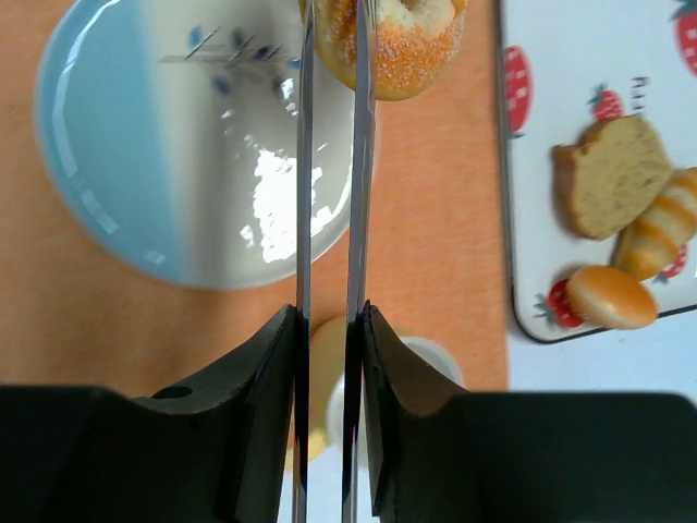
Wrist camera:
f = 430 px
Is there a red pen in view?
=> No.
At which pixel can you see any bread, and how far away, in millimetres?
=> (x=394, y=44), 184 mm
